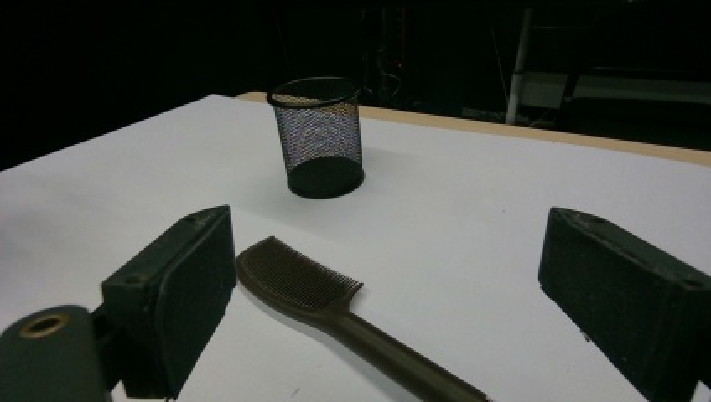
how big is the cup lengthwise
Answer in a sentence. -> The actual length of the cup is close to 126 millimeters.
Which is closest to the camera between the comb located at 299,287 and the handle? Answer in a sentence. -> Looking at the comb located at 299,287 and the handle, the camera sits closer to the handle.
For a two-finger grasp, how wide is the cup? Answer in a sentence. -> The real width of the cup is roughly 76 millimeters.
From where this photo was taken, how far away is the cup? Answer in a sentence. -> The distance between the camera and the cup comes out to 321 millimeters.
